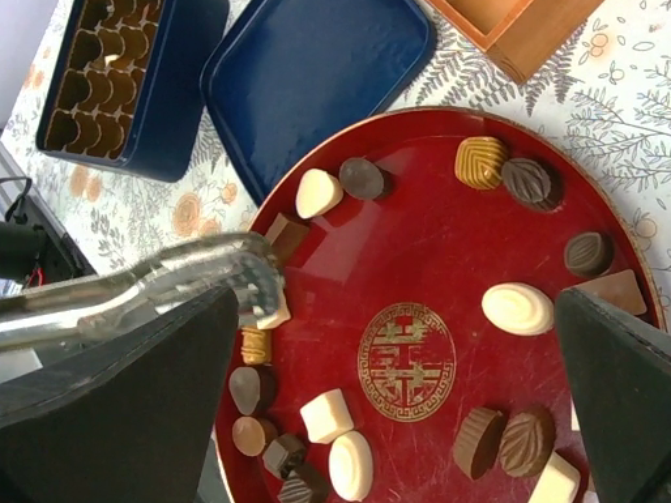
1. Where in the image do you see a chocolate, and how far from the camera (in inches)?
column 517, row 307, 11.5 in
